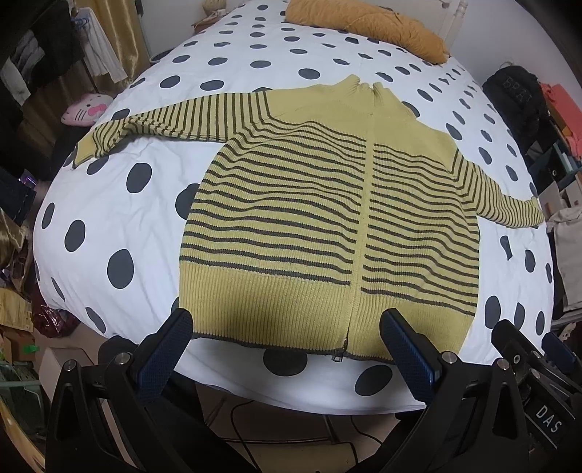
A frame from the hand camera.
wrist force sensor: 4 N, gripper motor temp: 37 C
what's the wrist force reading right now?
The wrist force sensor reads 4 N.
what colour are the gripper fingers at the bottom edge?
black
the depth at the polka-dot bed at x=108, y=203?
approximately 325 mm
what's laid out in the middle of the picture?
a striped sweater or cardigan
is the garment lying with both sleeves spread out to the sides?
yes, both spread out
